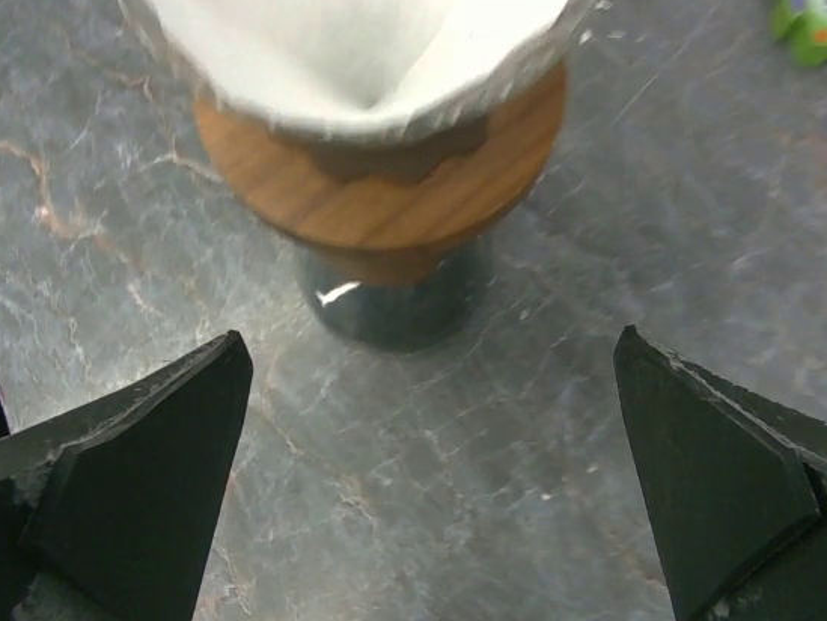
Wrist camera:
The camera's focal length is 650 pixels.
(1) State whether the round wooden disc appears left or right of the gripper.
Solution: Looks like left.
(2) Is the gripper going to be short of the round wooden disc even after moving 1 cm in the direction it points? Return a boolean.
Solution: true
